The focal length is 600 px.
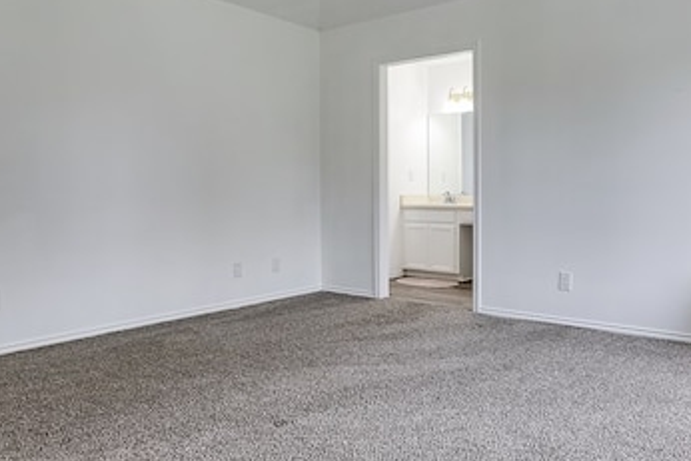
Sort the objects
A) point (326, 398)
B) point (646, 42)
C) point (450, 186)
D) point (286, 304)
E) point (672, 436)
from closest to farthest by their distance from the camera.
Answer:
point (672, 436), point (326, 398), point (646, 42), point (286, 304), point (450, 186)

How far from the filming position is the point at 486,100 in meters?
4.20

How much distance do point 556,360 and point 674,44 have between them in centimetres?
202

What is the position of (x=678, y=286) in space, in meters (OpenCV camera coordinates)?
(2.02, 0.34, 3.47)

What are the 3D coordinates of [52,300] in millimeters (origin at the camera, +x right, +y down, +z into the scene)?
(-1744, 408, 3812)

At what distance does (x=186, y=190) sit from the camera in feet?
14.6

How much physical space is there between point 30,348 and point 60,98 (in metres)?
1.49

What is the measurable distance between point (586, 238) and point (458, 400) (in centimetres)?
174

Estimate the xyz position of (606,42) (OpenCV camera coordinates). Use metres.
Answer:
(1.69, -1.22, 3.65)

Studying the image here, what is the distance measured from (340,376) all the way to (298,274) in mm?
2278

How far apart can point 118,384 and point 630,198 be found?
10.1 ft

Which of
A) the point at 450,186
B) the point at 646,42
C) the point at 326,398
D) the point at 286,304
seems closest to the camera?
the point at 326,398

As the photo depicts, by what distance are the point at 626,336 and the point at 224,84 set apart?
337 centimetres

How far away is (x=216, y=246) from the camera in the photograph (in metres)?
4.66

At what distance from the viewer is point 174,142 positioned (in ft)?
14.2

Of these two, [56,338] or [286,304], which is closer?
[56,338]

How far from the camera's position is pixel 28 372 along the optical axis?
323cm

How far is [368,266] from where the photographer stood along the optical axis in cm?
511

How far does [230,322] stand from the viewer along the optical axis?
427cm

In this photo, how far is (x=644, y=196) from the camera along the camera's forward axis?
140 inches

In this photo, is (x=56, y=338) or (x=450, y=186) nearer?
(x=56, y=338)

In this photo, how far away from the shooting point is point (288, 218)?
5.14m

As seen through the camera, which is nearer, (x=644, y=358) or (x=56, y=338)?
(x=644, y=358)
